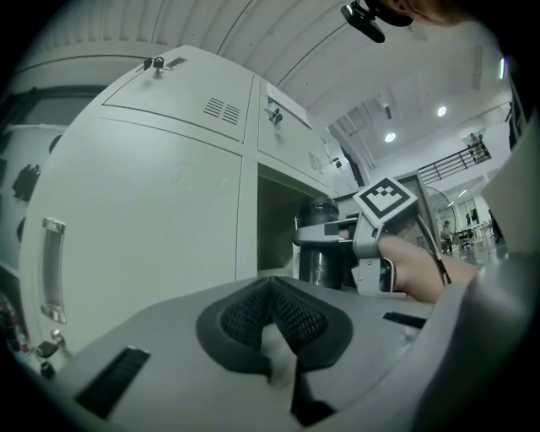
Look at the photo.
larger camera distance the point at 359,194 or the point at 263,164	The point at 263,164.
the point at 152,236 depth from viewpoint	103 millimetres.
depth at the point at 372,197	146 millimetres.
which farther the point at 252,270 or the point at 317,101	The point at 317,101.
range to the point at 326,148	492 millimetres.
spatial distance the point at 317,101 to the point at 152,236	2198 millimetres.
distance from the point at 372,197 to the point at 326,148	448 millimetres.
